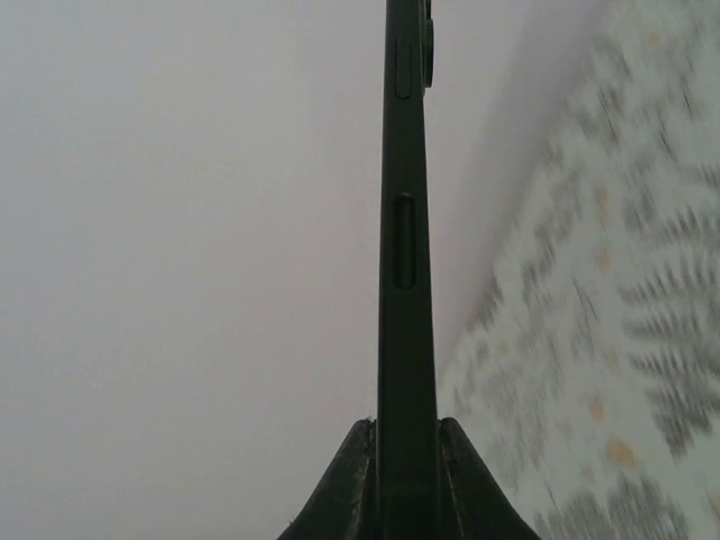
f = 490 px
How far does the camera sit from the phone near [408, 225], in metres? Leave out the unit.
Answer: 0.089
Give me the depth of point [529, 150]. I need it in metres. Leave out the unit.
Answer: 0.357
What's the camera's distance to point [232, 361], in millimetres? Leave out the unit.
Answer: 383
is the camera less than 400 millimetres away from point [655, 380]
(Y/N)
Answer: Y
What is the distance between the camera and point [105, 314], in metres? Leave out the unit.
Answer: 0.340
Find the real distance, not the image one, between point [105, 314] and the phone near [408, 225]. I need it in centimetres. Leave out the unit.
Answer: 31.1
